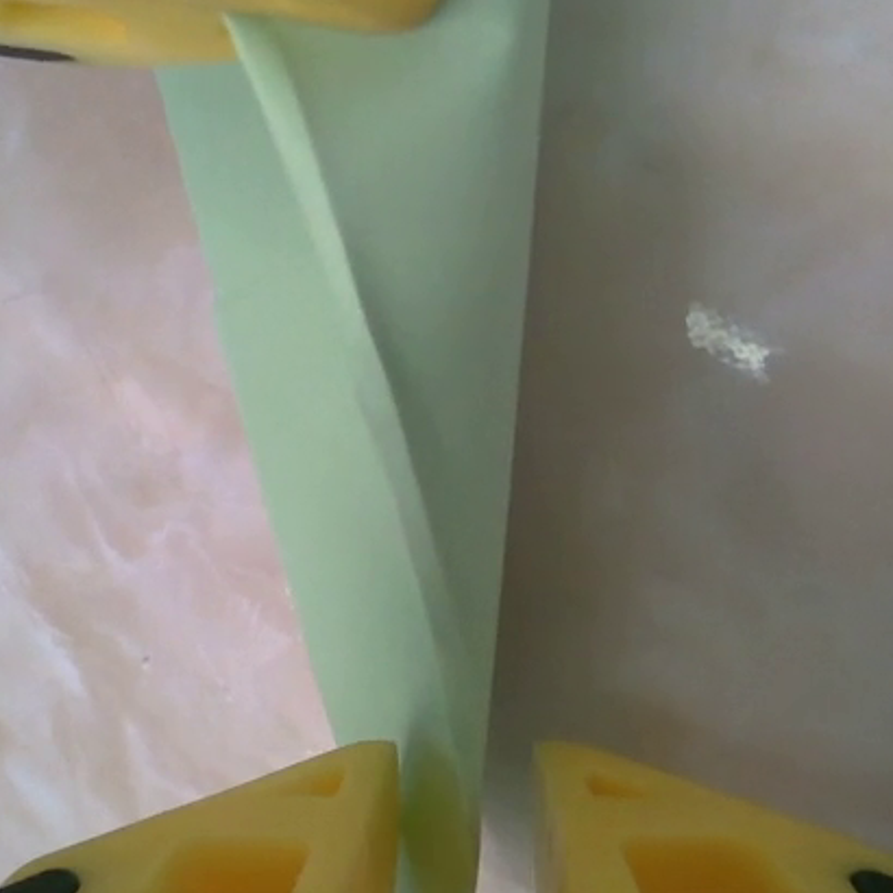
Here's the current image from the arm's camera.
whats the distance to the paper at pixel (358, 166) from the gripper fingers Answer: Roughly 65 millimetres.
